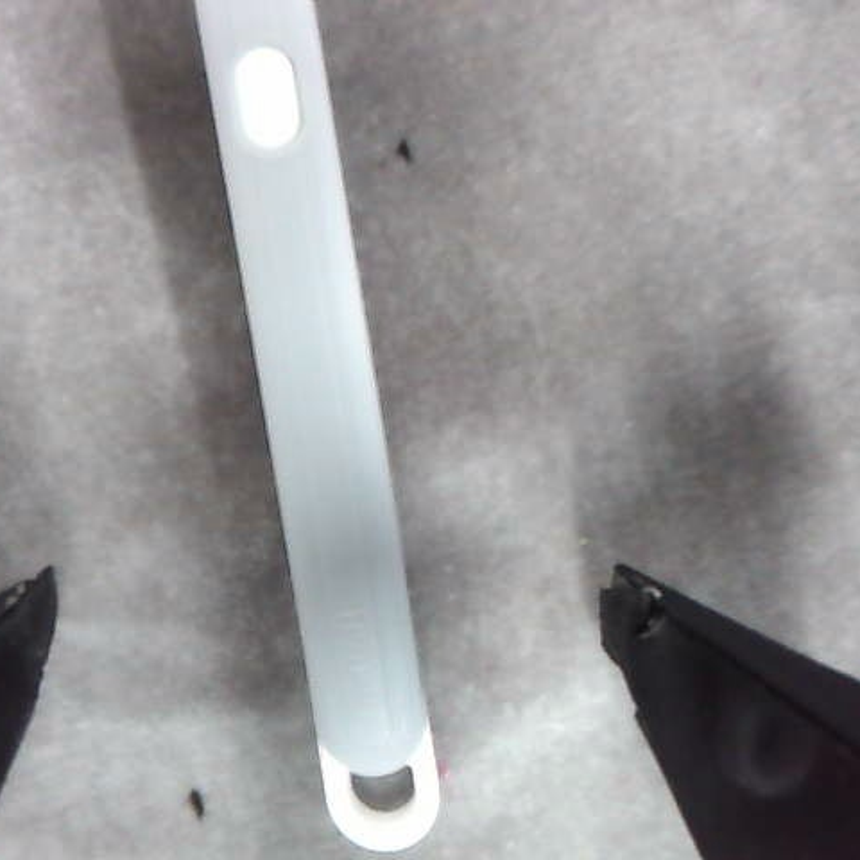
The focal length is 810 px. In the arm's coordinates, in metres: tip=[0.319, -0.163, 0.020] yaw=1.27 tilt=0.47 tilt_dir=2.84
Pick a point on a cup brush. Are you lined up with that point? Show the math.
Cup brush: at (312, 412)
Spot straight below the gripper: (334, 595)
Error right in the picture ≈ -0.004 m
Error up in the picture ≈ 0.029 m
Picture right, in the arm's axes = (cos(yaw), sin(yaw)) = (cos(1.27), sin(1.27)) = (0.296, 0.955)
Picture up, in the arm's axes = (-sin(yaw), cos(yaw)) = (-0.955, 0.296)
Move = error right × picture right + error up × picture up = -0.004 × (0.296, 0.955) + 0.029 × (-0.955, 0.296) = (-0.029, 0.005) m
Goal = tip + move = (0.319, -0.163) + (-0.029, 0.005) = (0.290, -0.158) m
Length of the move = √((-0.029)² + 0.005²) = 0.029 m
Lined up (within 0.02 m)? 0.029 ≥ 0.02, so no
